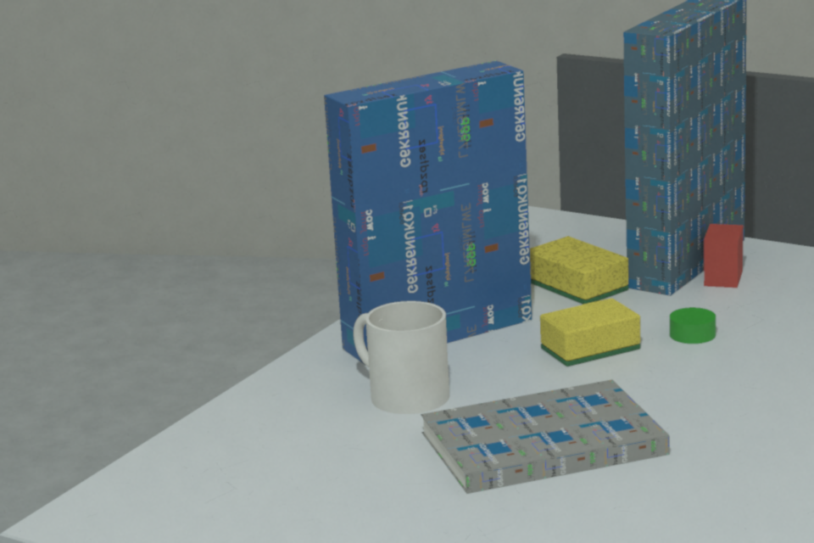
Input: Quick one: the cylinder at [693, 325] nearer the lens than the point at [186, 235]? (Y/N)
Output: Y
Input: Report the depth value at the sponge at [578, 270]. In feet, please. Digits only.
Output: 6.9
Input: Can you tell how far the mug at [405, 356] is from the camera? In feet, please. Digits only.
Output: 6.1
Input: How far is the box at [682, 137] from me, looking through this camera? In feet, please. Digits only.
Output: 6.9
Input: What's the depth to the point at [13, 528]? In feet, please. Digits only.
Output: 5.6
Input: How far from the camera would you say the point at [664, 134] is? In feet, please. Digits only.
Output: 6.8
